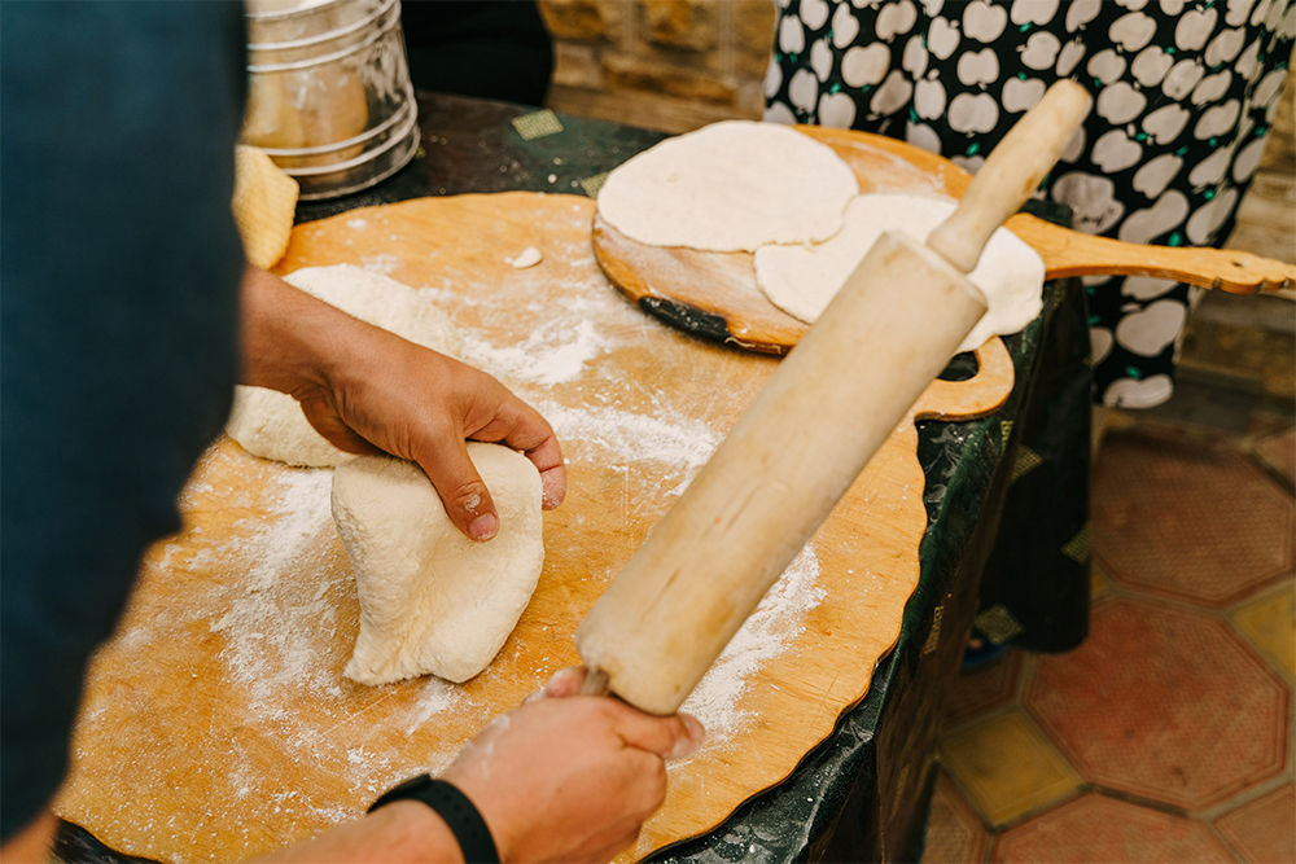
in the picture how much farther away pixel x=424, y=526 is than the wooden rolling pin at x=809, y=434 18.9 cm
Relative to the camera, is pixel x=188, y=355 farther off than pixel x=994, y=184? no
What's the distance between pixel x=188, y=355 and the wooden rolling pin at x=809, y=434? 26.2 cm
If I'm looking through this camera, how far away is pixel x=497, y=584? 71.1 cm
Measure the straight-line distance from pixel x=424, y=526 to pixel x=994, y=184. 39.7 cm
